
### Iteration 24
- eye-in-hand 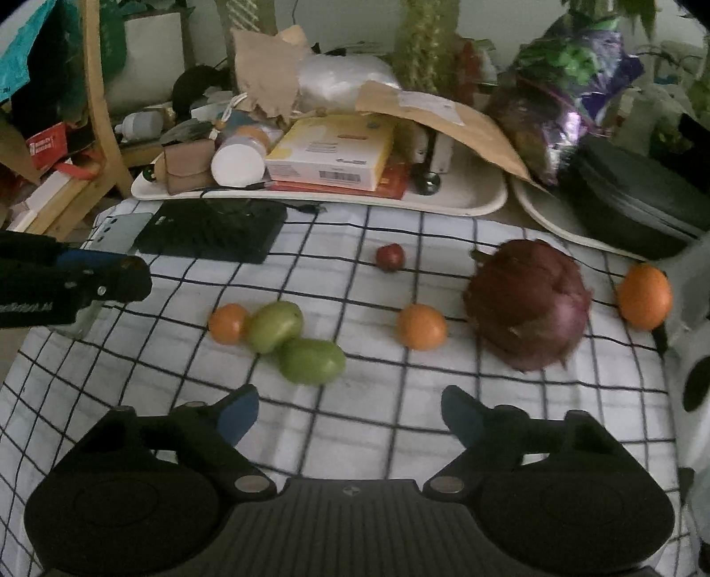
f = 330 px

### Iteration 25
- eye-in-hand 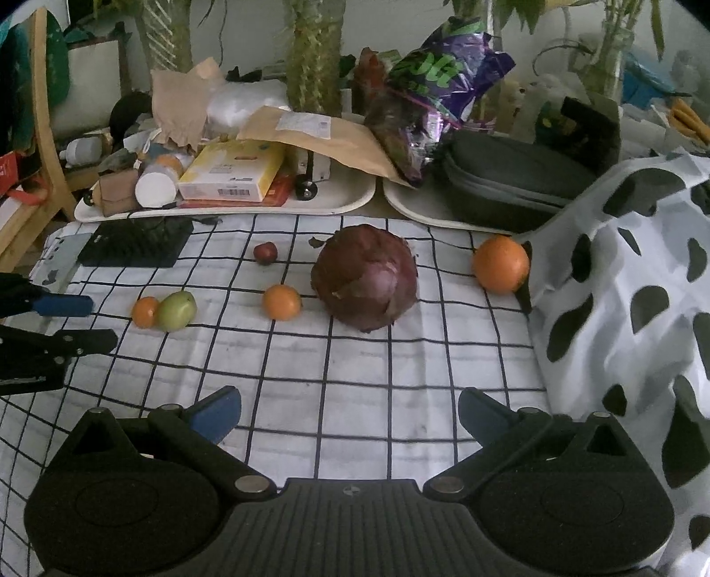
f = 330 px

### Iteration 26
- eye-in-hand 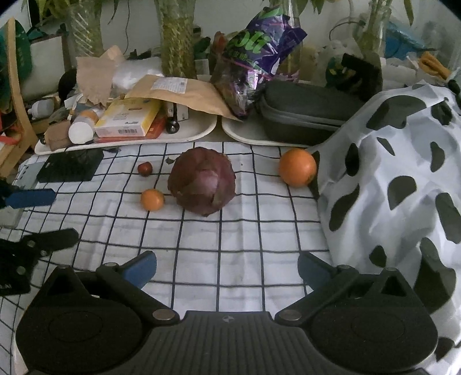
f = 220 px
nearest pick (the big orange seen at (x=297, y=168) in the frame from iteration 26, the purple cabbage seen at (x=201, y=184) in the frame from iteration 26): the purple cabbage
